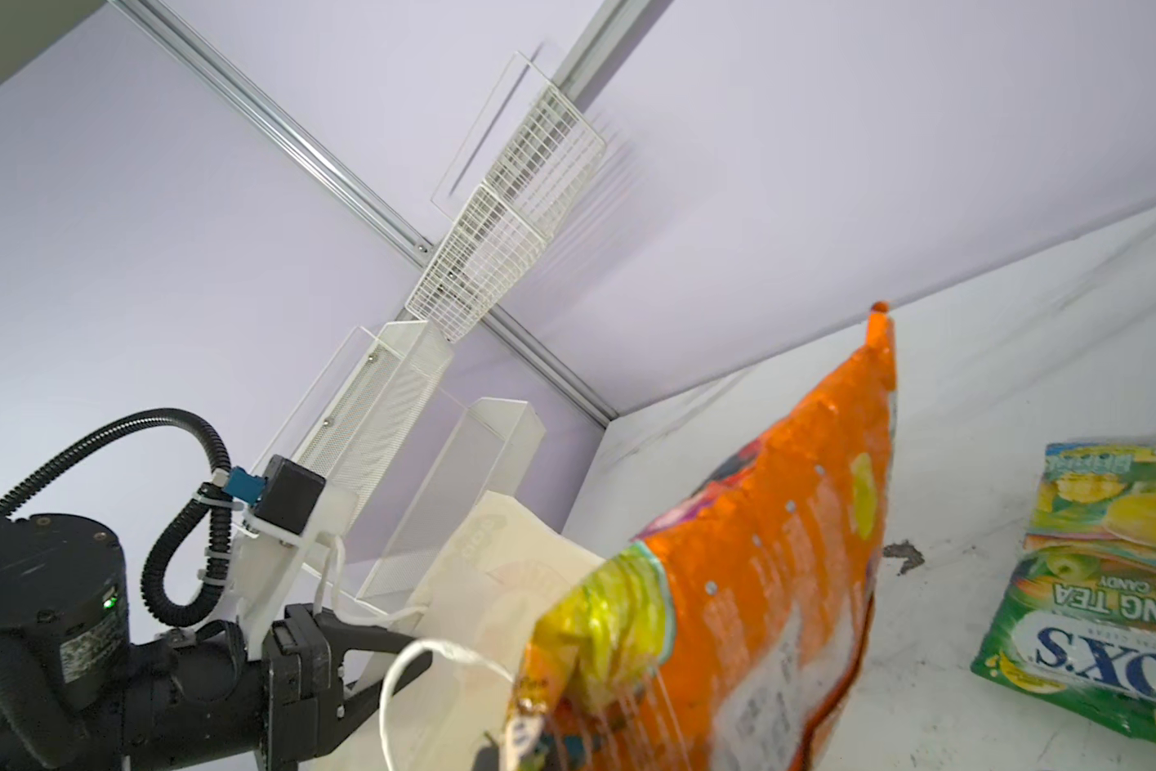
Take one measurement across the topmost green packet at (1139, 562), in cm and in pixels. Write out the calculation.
True span ≈ 14.8 cm
Endpoints: (1134, 736), (1144, 445)
Span in the image = √((1144 − 1134)² + (736 − 445)²) = 291 px
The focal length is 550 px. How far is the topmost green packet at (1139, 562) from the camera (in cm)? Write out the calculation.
Distance from the camera = focal length × true span ÷ span in the image = 550 × 14.8 ÷ 291 = 28.0 cm
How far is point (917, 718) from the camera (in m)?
0.350
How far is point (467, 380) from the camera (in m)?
0.913
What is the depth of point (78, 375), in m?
0.668
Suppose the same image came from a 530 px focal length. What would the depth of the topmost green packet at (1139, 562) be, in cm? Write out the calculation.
Distance from the camera = focal length × true span ÷ span in the image = 530 × 14.8 ÷ 291 = 27.0 cm
